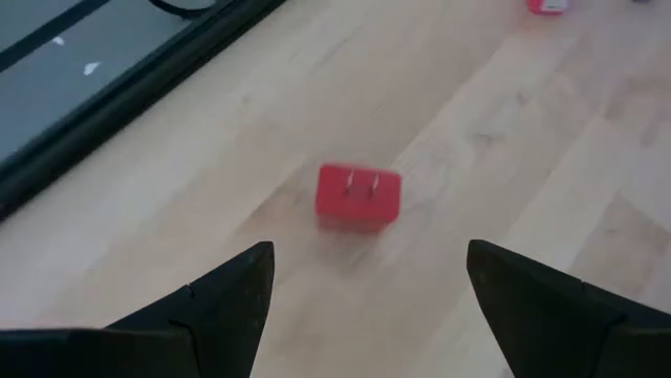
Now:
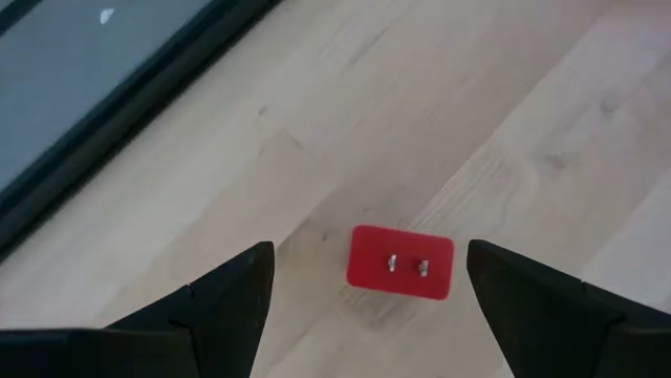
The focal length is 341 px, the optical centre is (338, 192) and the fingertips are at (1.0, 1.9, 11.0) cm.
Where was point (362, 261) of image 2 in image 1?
[326, 193]
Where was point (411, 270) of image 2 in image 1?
[366, 197]
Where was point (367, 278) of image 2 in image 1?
[330, 206]
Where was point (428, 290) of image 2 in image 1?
[380, 213]
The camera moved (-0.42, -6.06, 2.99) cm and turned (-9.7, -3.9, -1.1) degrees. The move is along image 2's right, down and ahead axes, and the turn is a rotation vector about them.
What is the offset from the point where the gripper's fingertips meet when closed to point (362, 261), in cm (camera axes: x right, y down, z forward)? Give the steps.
In image 1: (326, 193)
Lens distortion: small
With the camera's turn undone = (326, 193) rotated by (9.7, 3.9, 1.1) degrees = (350, 135)
Parallax in y = 135 - 261 = -126 px
Pixels from centre = 135 - 192 = -57 px
Depth = (focal length * move down - pixels from centre * move ahead) / parallax = (341 * (-6.06) - (-57) * 2.99) / (-126) = (-2066.46 - (-170.43)) / (-126) = -1896.03 / (-126) = 15.0 cm
Right of the camera = (x - centre x) * depth / focal length = (362 - 338) * 15.0 / 341 = 1.1 cm
Down from the camera = (y - centre y) * depth / focal length = (261 - 192) * 15.0 / 341 = 3.0 cm
Offset = (right, down, depth) - fingertips = (1.1, 3.0, 15.0) - (1.0, 1.9, 11.0) = (0.1, 1.1, 4.0) cm
Between the fingers? no
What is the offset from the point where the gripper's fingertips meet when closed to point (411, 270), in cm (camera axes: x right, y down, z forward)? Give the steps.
In image 1: (366, 197)
Lens distortion: small
With the camera's turn undone = (366, 197) rotated by (9.7, 3.9, 1.1) degrees = (391, 139)
Parallax in y = 139 - 270 = -131 px
Pixels from centre = 139 - 192 = -53 px
Depth = (focal length * move down - pixels from centre * move ahead) / parallax = (341 * (-6.06) - (-53) * 2.99) / (-131) = (-2066.46 - (-158.47)) / (-131) = -1907.99 / (-131) = 14.6 cm
Right of the camera = (x - centre x) * depth / focal length = (411 - 338) * 14.6 / 341 = 3.1 cm
Down from the camera = (y - centre y) * depth / focal length = (270 - 192) * 14.6 / 341 = 3.3 cm
Offset = (right, down, depth) - fingertips = (3.1, 3.3, 14.6) - (1.0, 1.9, 11.0) = (2.1, 1.4, 3.6) cm
Between the fingers? no
